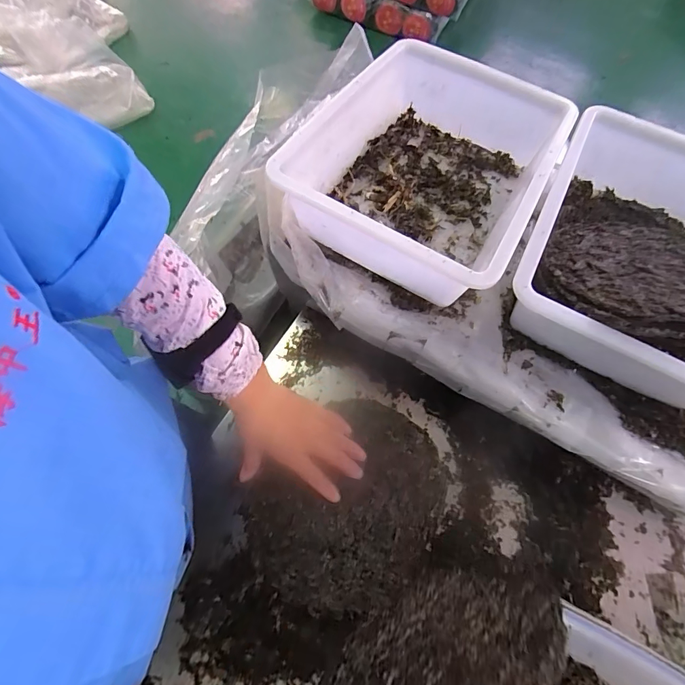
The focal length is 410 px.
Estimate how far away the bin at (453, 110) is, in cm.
54.7
